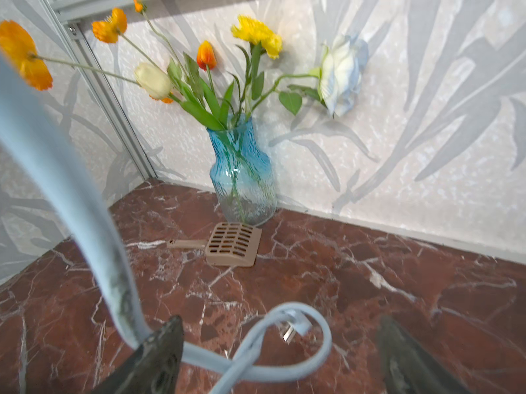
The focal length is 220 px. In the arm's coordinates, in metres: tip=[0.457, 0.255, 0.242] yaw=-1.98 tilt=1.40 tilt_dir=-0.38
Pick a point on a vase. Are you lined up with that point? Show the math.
Vase: at (242, 178)
Where the gripper would land if lowered vertically: below the picture
Error right in the picture ≈ -0.089 m
Error up in the picture ≈ 0.313 m
Picture right, in the arm's axes = (cos(yaw), sin(yaw)) = (cos(-1.98), sin(-1.98)) = (-0.398, -0.917)
Picture up, in the arm's axes = (-sin(yaw), cos(yaw)) = (0.917, -0.398)
Move = error right × picture right + error up × picture up = -0.089 × (-0.398, -0.917) + 0.313 × (0.917, -0.398) = (0.322, -0.043) m
New position = tip + move = (0.457, 0.255) + (0.322, -0.043) = (0.779, 0.212) m
Length of the move = √(0.322² + (-0.043)²) = 0.325 m
Lined up (within 0.02 m)? 0.325 ≥ 0.02, so no
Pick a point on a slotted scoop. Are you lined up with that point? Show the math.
Slotted scoop: at (231, 245)
Where the gripper would land if lowered vertically: below the picture
Error right in the picture ≈ -0.119 m
Error up in the picture ≈ 0.235 m
Picture right, in the arm's axes = (cos(yaw), sin(yaw)) = (cos(-1.98), sin(-1.98)) = (-0.398, -0.917)
Picture up, in the arm's axes = (-sin(yaw), cos(yaw)) = (0.917, -0.398)
Move = error right × picture right + error up × picture up = -0.119 × (-0.398, -0.917) + 0.235 × (0.917, -0.398) = (0.263, 0.016) m
New position = tip + move = (0.457, 0.255) + (0.263, 0.016) = (0.720, 0.271) m
Length of the move = √(0.263² + 0.016²) = 0.263 m
Lined up (within 0.02 m)? 0.263 ≥ 0.02, so no
